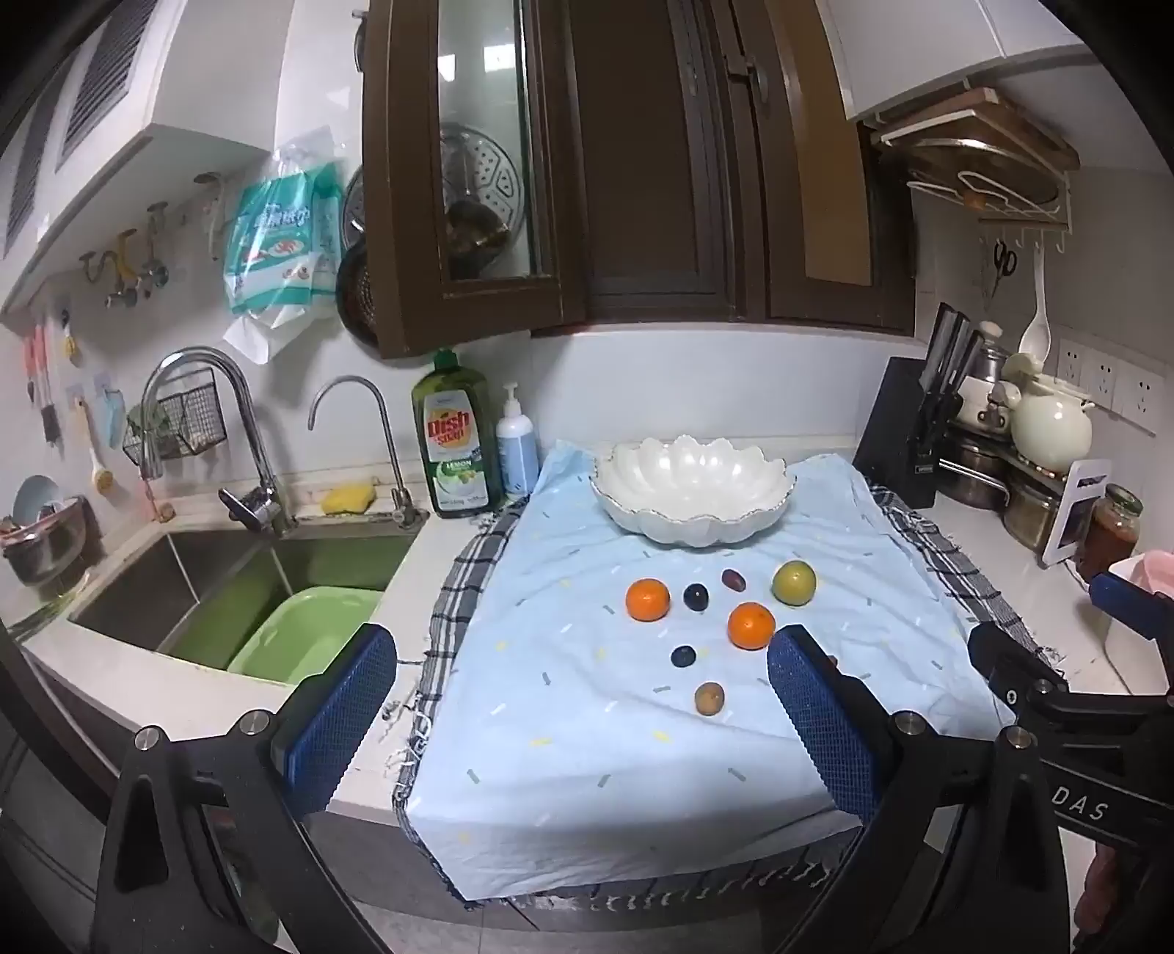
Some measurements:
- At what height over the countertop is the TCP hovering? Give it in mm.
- 217 millimeters
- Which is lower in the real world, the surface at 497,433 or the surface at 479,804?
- The surface at 479,804
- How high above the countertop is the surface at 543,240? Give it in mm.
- 397 millimeters
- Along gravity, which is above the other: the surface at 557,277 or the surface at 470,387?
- The surface at 557,277
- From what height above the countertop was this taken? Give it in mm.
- 304 millimeters
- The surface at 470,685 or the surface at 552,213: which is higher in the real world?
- The surface at 552,213
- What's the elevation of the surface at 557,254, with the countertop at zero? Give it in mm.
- 374 millimeters
